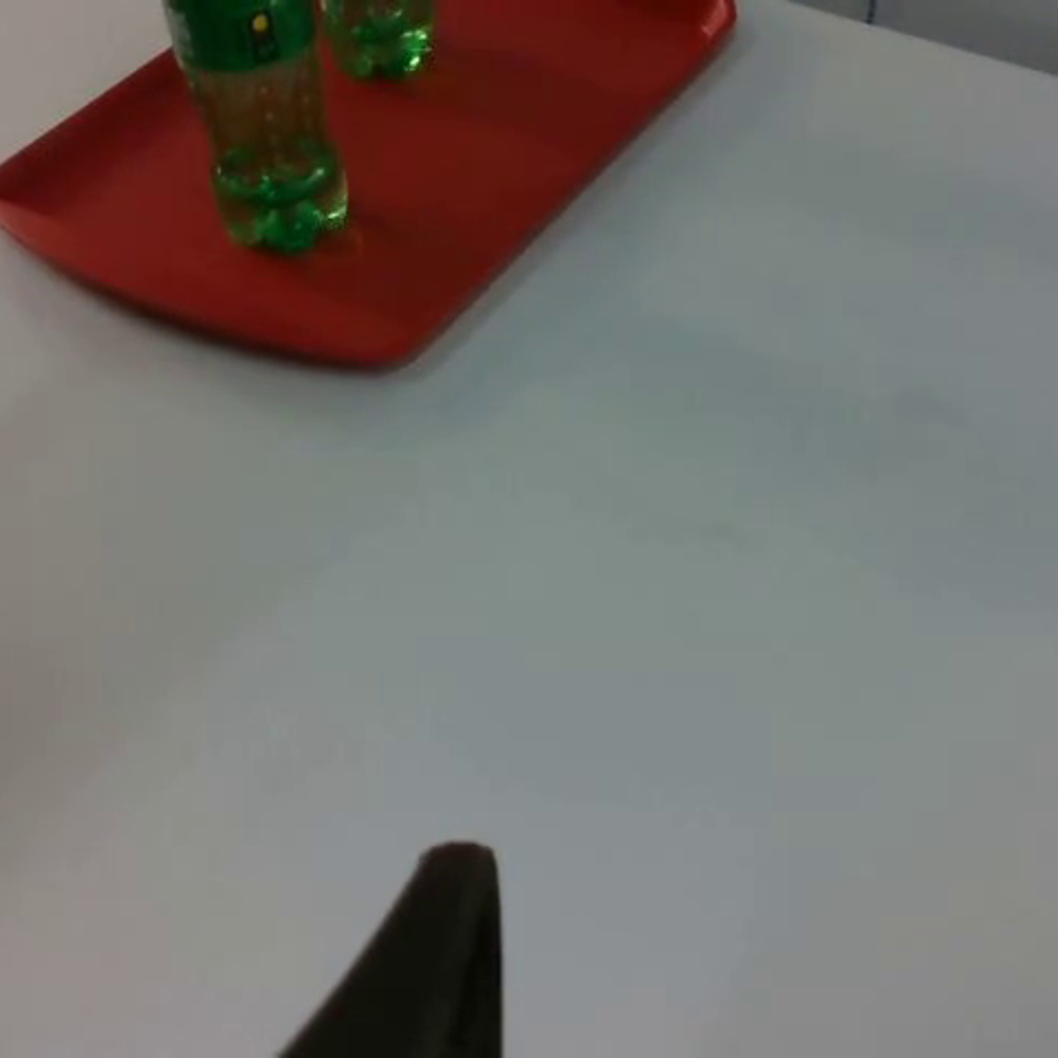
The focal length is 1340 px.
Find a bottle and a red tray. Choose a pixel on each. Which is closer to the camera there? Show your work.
Bottle: pixel (247, 56), depth ≈ 56.5 cm
Red tray: pixel (468, 153), depth ≈ 68.9 cm
Depths: 56.5 < 68.9
Answer: bottle
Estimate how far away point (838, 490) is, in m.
0.533
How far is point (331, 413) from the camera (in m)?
0.573
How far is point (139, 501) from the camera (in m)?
0.545
